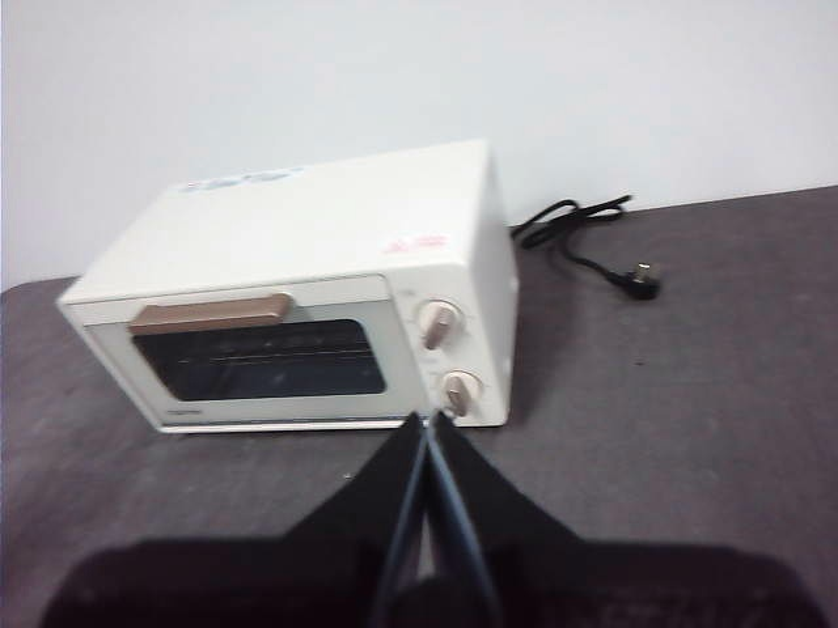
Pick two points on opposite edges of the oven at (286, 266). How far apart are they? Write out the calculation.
True size ≈ 26.3 cm
Edges: (285, 170), (290, 429)
Size in pixels = √((290 − 285)² + (429 − 170)²) = 259 px
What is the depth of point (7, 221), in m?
0.95
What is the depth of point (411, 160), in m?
0.57
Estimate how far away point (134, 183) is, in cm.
86.9
